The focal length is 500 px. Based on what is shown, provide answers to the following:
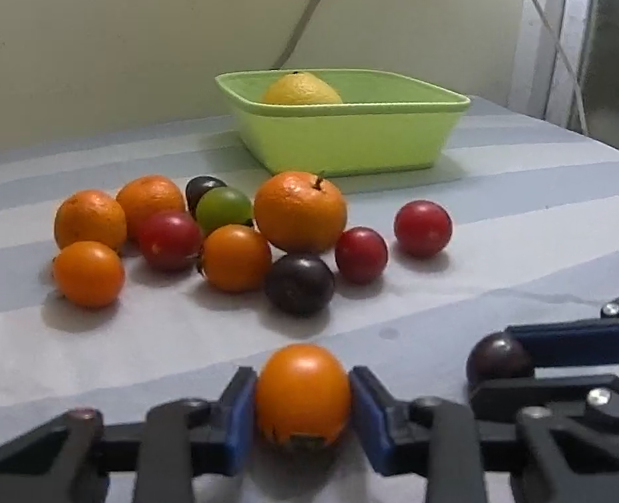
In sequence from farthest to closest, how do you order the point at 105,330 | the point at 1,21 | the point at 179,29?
1. the point at 179,29
2. the point at 1,21
3. the point at 105,330

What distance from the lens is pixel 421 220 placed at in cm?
24.4

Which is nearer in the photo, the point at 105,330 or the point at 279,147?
the point at 105,330

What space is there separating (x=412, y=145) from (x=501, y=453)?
10.97 inches

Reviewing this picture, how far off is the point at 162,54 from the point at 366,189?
0.28m

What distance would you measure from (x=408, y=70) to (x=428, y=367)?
0.51 m

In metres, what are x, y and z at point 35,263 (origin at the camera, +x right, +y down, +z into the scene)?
(-0.144, 0.006, 0.234)

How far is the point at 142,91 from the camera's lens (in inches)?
18.47

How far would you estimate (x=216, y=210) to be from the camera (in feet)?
0.81

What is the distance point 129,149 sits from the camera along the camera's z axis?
40.1 centimetres

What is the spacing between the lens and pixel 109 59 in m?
0.44

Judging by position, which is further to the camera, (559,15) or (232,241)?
(559,15)

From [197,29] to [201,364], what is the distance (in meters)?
0.40

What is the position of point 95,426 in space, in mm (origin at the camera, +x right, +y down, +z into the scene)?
(-45, 36, 92)

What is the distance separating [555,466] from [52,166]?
39.7 cm

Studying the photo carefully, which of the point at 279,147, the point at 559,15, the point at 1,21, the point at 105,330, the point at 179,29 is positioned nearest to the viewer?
the point at 105,330

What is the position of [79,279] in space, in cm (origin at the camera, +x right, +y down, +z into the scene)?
(-9.6, 1.1, 19.3)

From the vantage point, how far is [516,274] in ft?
0.81

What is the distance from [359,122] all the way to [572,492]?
27.8 centimetres

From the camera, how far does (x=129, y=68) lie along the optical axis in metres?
0.45

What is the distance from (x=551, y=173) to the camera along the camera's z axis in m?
0.38

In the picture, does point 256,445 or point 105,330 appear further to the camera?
point 105,330

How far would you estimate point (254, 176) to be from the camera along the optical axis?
34.3 centimetres
